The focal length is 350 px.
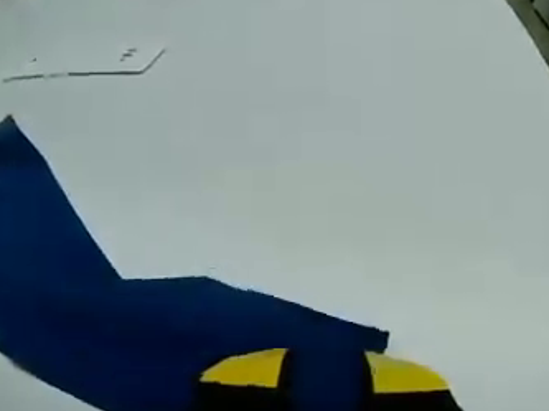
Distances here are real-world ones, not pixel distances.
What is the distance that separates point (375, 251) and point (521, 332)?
101mm

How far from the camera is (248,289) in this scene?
7.25 inches

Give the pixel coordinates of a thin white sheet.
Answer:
[86, 61]

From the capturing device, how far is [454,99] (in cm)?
26.6

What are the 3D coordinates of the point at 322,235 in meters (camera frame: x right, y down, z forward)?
(0.028, 0.017, 0.200)

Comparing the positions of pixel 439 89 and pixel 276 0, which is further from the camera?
pixel 276 0

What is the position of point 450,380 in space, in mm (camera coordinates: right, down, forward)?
(85, 90, 143)

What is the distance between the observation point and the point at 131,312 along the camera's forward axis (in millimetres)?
163

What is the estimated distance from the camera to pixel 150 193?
0.751ft

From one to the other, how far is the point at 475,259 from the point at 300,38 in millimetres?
277

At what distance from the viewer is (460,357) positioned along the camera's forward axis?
0.488 feet

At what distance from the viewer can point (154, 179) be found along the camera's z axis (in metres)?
0.237

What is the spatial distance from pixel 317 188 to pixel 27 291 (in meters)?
0.204

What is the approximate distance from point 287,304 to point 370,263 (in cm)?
5.4

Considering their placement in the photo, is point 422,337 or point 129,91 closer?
point 422,337

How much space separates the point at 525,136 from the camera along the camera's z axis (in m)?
0.236

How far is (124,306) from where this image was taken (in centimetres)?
16.6

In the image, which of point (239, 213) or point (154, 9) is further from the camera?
point (154, 9)
